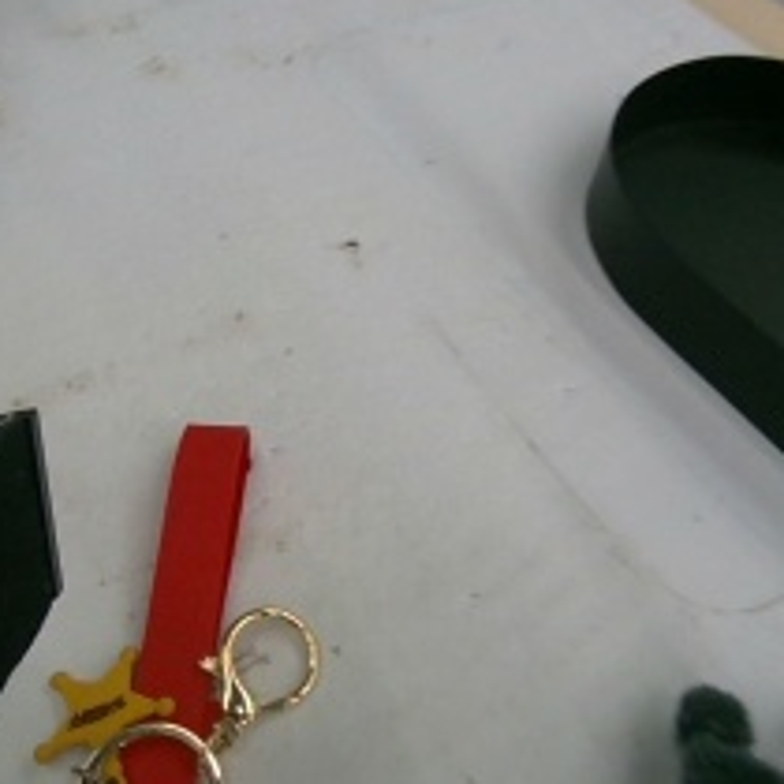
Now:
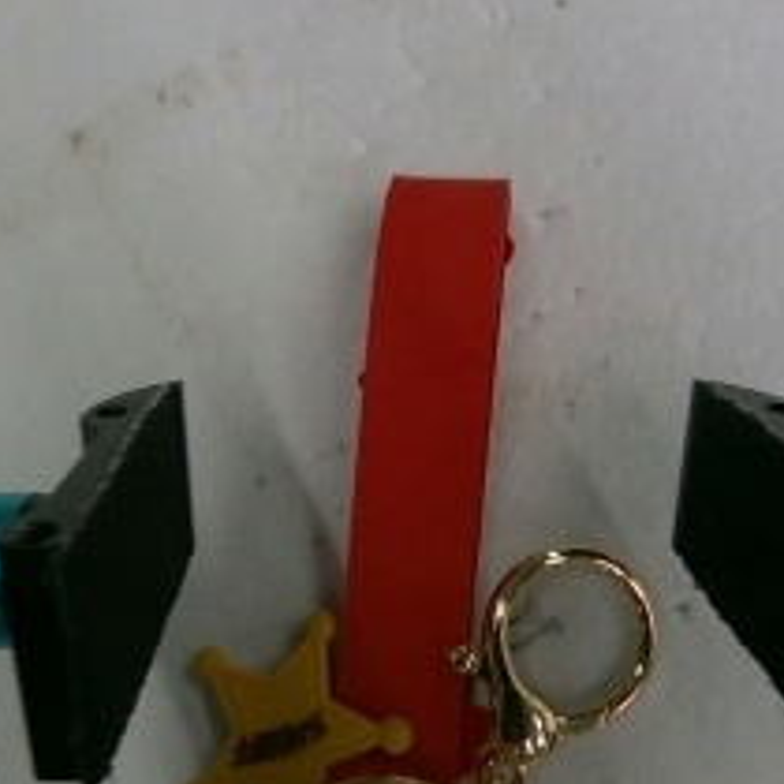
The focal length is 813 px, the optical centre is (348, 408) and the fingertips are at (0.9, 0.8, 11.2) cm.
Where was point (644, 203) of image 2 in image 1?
[325, 446]
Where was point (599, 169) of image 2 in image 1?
[302, 429]
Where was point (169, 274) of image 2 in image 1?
[62, 473]
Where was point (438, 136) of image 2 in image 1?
[219, 411]
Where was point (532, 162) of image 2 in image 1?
[267, 424]
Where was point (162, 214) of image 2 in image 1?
[62, 443]
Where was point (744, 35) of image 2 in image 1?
[379, 370]
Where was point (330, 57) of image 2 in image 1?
[164, 371]
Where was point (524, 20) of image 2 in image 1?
[268, 358]
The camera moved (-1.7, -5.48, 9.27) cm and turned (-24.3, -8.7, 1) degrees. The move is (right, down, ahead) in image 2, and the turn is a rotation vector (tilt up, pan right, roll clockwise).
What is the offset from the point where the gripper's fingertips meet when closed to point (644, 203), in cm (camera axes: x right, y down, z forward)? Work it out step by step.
Match in image 1: (325, 446)
Lens distortion: small
Without the rotation = (325, 446) rotated by (24.3, 8.7, -1) degrees = (451, 83)
Disparity in x = 451 - 644 = -193 px
Pixels from centre = 451 - 348 = 103 px
Depth = (focal length * move right - pixels from centre * move ahead) / disparity = (813 * (-1.7) - 103 * 9.27) / (-193) = (-1382.1 - 954.81) / (-193) = -2336.91 / (-193) = 12.1 cm
Right of the camera = (x - centre x) * depth / focal length = (644 - 348) * 12.1 / 813 = 4.4 cm
Down from the camera = (y - centre y) * depth / focal length = (203 - 408) * 12.1 / 813 = -3.1 cm
Offset = (right, down, depth) - fingertips = (4.4, -3.1, 12.1) - (0.9, 0.8, 11.2) = (3.5, -3.9, 0.9) cm
Is that point where the fingertips would close? no
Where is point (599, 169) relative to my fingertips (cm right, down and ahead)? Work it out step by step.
Match in image 1: (302, 429)
Lens distortion: small
Without the rotation = (302, 429) rotated by (24.3, 8.7, -1) degrees = (426, 64)
Disparity in x = 426 - 599 = -173 px
Pixels from centre = 426 - 348 = 78 px
Depth = (focal length * move right - pixels from centre * move ahead) / disparity = (813 * (-1.7) - 78 * 9.27) / (-173) = (-1382.1 - 723.06) / (-173) = -2105.16 / (-173) = 12.2 cm
Right of the camera = (x - centre x) * depth / focal length = (599 - 348) * 12.2 / 813 = 3.8 cm
Down from the camera = (y - centre y) * depth / focal length = (169 - 408) * 12.2 / 813 = -3.6 cm
Offset = (right, down, depth) - fingertips = (3.8, -3.6, 12.2) - (0.9, 0.8, 11.2) = (2.9, -4.4, 1.0) cm
Is that point where the fingertips would close? no
